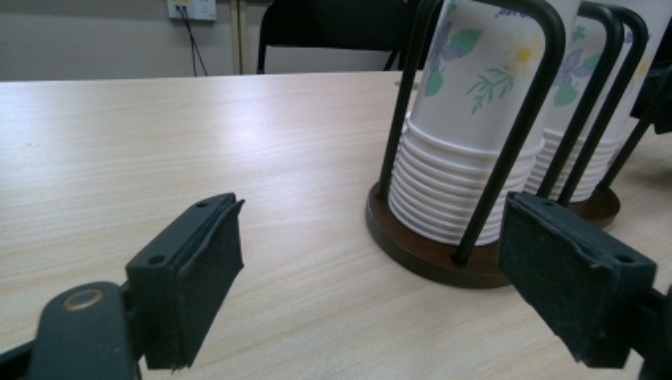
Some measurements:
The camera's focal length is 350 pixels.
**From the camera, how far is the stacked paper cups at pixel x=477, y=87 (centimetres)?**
approx. 15.0 centimetres

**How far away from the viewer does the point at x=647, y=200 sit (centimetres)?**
approx. 27.8 centimetres

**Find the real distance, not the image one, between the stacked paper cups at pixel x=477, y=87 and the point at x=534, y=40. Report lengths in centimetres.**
approx. 2.7 centimetres

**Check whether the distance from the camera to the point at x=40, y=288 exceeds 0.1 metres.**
yep

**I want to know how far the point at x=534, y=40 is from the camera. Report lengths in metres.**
approx. 0.138 metres

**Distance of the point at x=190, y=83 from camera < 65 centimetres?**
yep

